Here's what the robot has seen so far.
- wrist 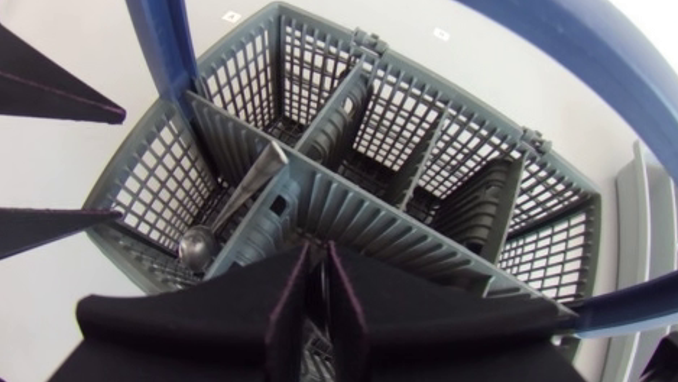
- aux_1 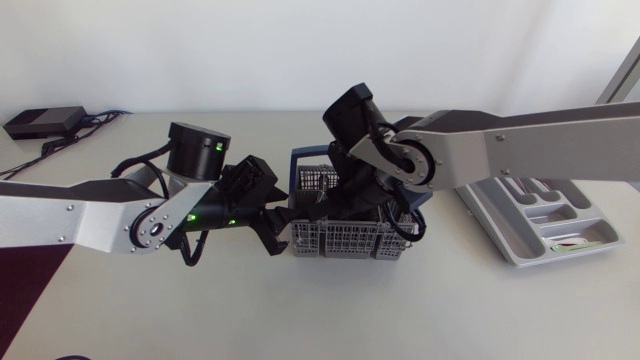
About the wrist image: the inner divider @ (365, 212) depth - 14 cm
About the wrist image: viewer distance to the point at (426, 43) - 32 cm
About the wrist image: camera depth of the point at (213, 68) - 15 cm
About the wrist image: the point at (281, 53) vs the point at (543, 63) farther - the point at (543, 63)
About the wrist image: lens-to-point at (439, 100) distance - 16 cm
